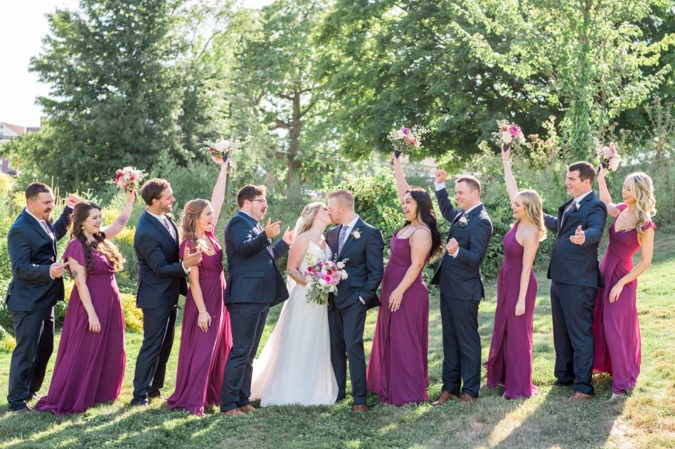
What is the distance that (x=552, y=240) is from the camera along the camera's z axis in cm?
1367

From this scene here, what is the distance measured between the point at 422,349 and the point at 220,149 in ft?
10.0

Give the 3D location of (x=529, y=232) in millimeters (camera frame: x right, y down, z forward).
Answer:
(1873, 76, 6718)

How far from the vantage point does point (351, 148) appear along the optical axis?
2717cm

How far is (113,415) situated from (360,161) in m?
23.3

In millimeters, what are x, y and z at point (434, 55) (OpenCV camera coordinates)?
(3315, -5758, 23398)

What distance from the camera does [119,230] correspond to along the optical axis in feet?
24.3

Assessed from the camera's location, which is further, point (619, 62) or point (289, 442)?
point (619, 62)

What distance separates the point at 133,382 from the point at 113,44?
749 inches

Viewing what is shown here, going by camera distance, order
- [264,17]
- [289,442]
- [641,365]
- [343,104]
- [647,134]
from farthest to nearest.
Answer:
[264,17] > [343,104] > [647,134] > [641,365] > [289,442]

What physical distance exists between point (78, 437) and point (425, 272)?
7630 mm

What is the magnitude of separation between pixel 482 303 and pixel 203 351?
6.29m

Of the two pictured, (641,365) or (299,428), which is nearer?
(299,428)

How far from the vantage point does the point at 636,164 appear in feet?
53.9

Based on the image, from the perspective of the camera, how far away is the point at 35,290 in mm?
6815

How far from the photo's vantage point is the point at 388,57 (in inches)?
1015

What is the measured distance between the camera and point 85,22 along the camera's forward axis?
2362 cm

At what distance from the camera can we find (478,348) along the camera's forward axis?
682 cm

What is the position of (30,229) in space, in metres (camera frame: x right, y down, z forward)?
(-3.03, 0.05, 6.81)

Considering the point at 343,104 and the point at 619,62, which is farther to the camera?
the point at 343,104

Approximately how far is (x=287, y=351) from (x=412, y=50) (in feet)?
61.2

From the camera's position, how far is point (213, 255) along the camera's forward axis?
675 centimetres

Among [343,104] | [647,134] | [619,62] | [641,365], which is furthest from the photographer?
[343,104]
